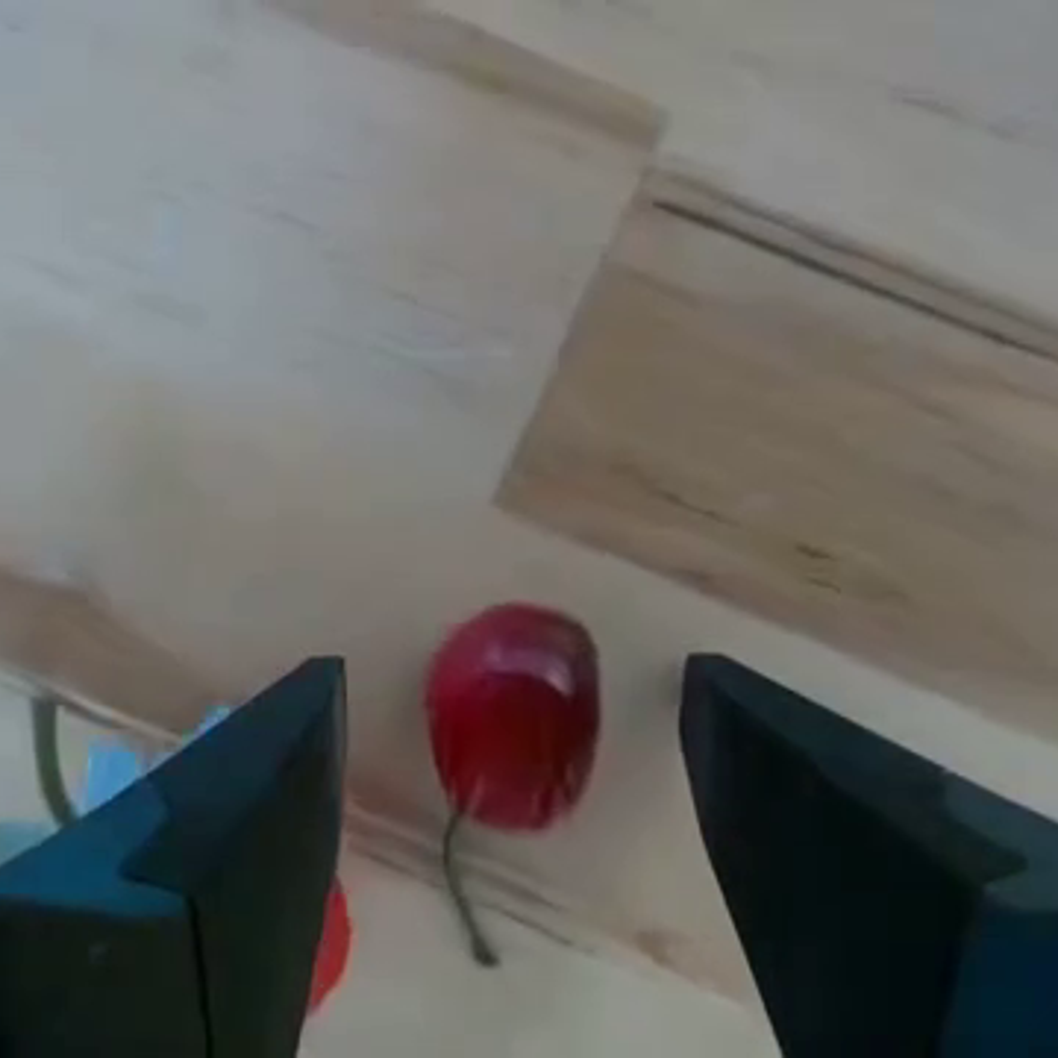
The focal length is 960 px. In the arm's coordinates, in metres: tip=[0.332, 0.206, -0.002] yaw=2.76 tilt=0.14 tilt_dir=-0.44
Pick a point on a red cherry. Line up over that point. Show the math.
Red cherry: at (512, 709)
Where the gripper would land: (521, 699)
Error right in the image ≈ 0.000 m
Error up in the image ≈ 0.005 m
Image right, in the arm's axes = (cos(yaw), sin(yaw)) = (cos(2.76), sin(2.76)) = (-0.928, 0.372)
Image up, in the arm's axes = (-sin(yaw), cos(yaw)) = (-0.372, -0.928)
Move = error right · image right + error up · image up = 0.000 · (-0.928, 0.372) + 0.005 · (-0.372, -0.928) = (-0.002, -0.005) m
Target = tip + move = (0.332, 0.206) + (-0.002, -0.005) = (0.330, 0.201) m
Length of the move = √((-0.002)² + (-0.005)²) = 0.005 m
Lined up already (within 0.02 m)? 0.005 < 0.02, so yes
